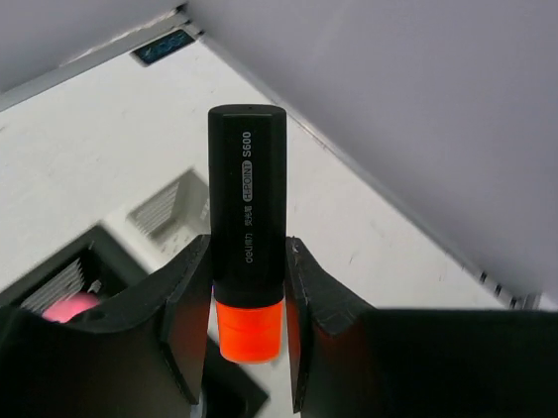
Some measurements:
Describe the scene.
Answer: A dark gripper holds a capped highlighter upright above a pale table beside a plain grey wall or partition. Below it, out of focus, are a white container and a black container with something pink in it. A small dark rectangular object lies in the far corner of the table.
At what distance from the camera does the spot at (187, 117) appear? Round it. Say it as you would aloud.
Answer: Fifty-four centimetres
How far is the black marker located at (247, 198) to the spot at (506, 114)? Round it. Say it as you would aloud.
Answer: Forty-eight centimetres
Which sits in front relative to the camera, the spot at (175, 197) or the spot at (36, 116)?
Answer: The spot at (175, 197)
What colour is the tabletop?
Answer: White
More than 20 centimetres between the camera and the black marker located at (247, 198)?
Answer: No
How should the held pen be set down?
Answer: Lower it gently and lay it on its side before opening the jaws, so that it doesn't drop or topple.
